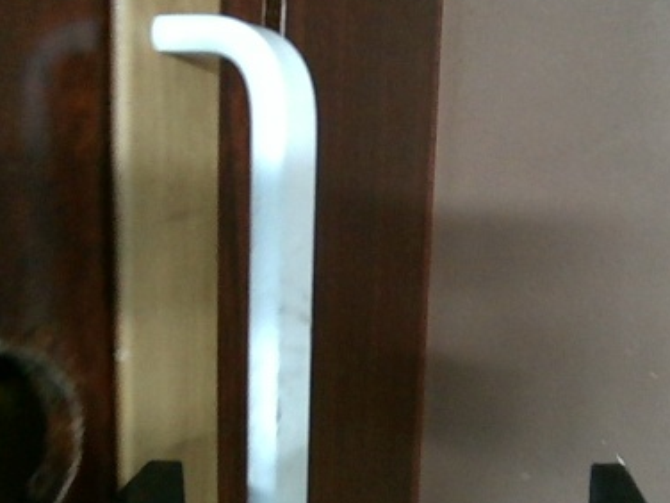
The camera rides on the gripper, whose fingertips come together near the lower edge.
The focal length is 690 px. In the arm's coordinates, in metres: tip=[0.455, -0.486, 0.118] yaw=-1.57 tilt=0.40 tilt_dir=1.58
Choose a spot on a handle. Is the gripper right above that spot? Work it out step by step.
Handle: at (282, 302)
Going straight down, the gripper lands at: (527, 363)
Gap right in the image ≈ -0.006 m
Gap up in the image ≈ 0.052 m
Image right, in the arm's axes = (cos(yaw), sin(yaw)) = (cos(-1.57), sin(-1.57)) = (0.001, -1.000)
Image up, in the arm's axes = (-sin(yaw), cos(yaw)) = (1.000, 0.001)
Move = gap right × image right + gap up × image up = -0.006 × (0.001, -1.000) + 0.052 × (1.000, 0.001) = (0.052, 0.006) m
Target = tip + move = (0.455, -0.486) + (0.052, 0.006) = (0.507, -0.480) m
Length of the move = √(0.052² + 0.006²) = 0.052 m
Lined up (within 0.02 m)? 0.052 ≥ 0.02, so no
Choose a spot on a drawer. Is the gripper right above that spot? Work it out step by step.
Drawer: at (34, 159)
Going straight down, the gripper lands at: (527, 363)
Gap right in the image ≈ -0.039 m
Gap up in the image ≈ 0.080 m
Image right, in the arm's axes = (cos(yaw), sin(yaw)) = (cos(-1.57), sin(-1.57)) = (0.001, -1.000)
Image up, in the arm's axes = (-sin(yaw), cos(yaw)) = (1.000, 0.001)
Move = gap right × image right + gap up × image up = -0.039 × (0.001, -1.000) + 0.080 × (1.000, 0.001) = (0.080, 0.039) m
Target = tip + move = (0.455, -0.486) + (0.080, 0.039) = (0.535, -0.447) m
Length of the move = √(0.080² + 0.039²) = 0.089 m
Lined up (within 0.02 m)? 0.089 ≥ 0.02, so no
